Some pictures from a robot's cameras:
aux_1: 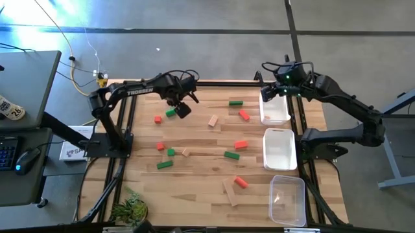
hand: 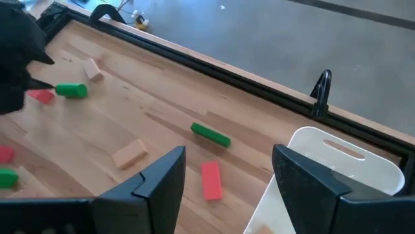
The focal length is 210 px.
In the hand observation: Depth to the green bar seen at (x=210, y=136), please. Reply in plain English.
The camera is separated from the green bar seen at (x=210, y=136) by 0.381 m.

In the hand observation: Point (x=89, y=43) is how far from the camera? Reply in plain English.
The distance from the camera to point (x=89, y=43) is 0.564 m.

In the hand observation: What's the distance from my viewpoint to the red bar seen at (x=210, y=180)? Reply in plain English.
The red bar seen at (x=210, y=180) sits 0.361 m from the camera.

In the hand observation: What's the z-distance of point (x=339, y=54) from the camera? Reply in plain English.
The scene depth at point (x=339, y=54) is 1.432 m.

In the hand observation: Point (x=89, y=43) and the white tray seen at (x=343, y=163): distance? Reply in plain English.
As the crow flies, point (x=89, y=43) to the white tray seen at (x=343, y=163) is 0.646 m.

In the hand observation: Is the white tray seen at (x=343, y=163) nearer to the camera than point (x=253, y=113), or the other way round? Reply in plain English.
Of the white tray seen at (x=343, y=163) and point (x=253, y=113), the one nearer the lens is the white tray seen at (x=343, y=163).

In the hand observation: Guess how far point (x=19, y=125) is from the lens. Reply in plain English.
From where the picture was taken, point (x=19, y=125) is about 0.490 m away.

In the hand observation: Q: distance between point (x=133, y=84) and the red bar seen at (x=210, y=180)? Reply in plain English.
The distance of point (x=133, y=84) from the red bar seen at (x=210, y=180) is about 0.283 m.

